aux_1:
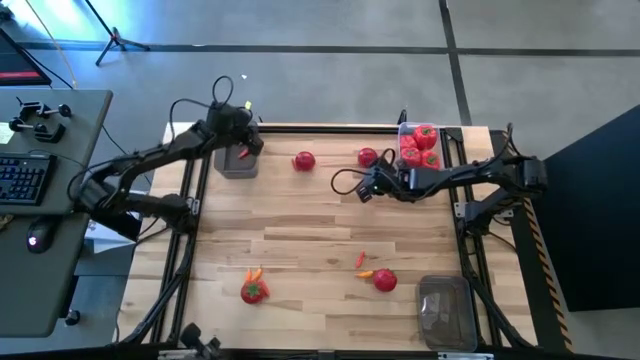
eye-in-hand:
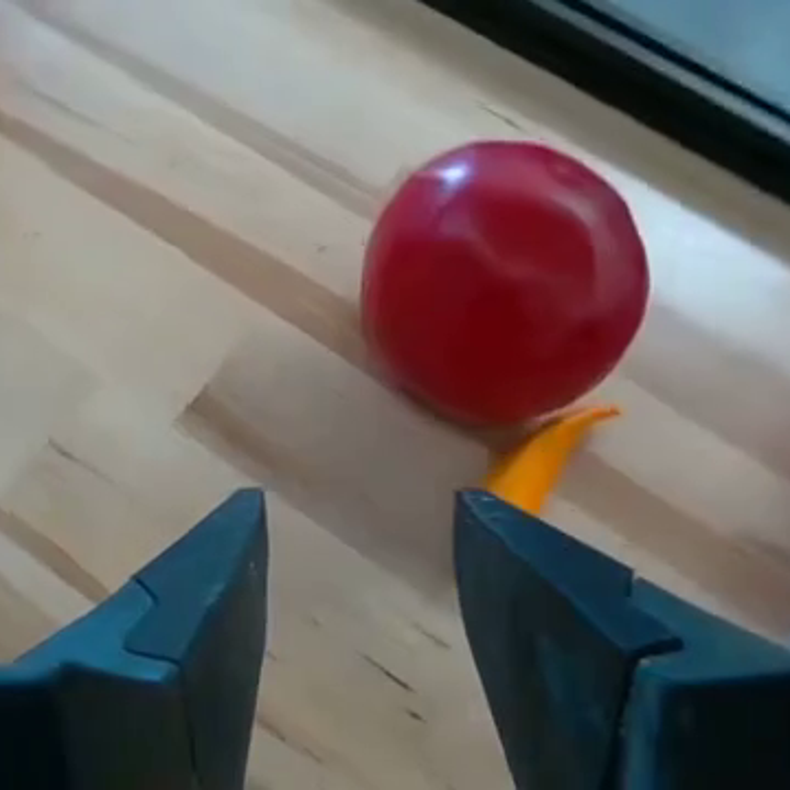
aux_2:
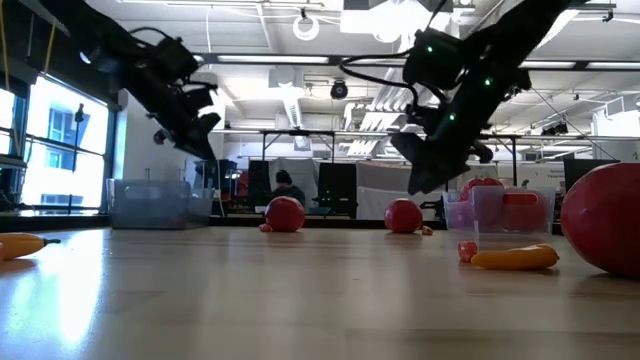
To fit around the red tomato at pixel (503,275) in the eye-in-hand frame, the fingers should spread 6.5 cm.
